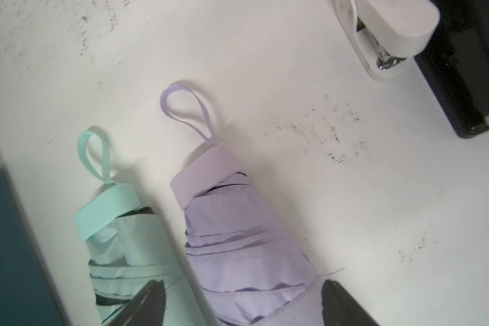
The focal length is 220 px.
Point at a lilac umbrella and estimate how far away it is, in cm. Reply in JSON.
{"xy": [259, 281], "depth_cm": 13.4}
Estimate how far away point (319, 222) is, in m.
0.159
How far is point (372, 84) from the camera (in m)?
0.157
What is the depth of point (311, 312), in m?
0.129
